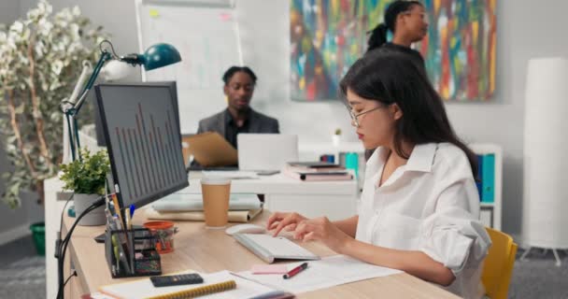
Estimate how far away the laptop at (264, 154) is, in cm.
301.6
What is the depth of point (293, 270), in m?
1.246
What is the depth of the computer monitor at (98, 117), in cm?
186.8
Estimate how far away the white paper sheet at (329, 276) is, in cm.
124.6
